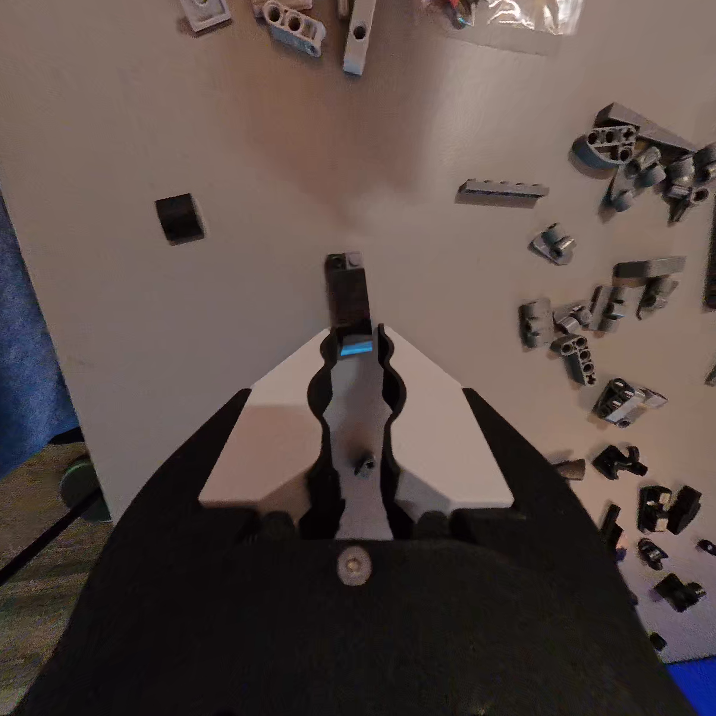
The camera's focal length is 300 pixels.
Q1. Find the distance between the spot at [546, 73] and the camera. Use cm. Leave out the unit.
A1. 13.5

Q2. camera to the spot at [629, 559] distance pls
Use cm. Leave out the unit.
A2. 20.9

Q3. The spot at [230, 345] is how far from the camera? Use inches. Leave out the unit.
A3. 6.1

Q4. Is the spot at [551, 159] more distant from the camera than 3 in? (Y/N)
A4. Y

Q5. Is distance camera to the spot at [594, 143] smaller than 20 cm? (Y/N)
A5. Y

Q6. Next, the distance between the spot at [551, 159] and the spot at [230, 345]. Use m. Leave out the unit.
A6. 0.181

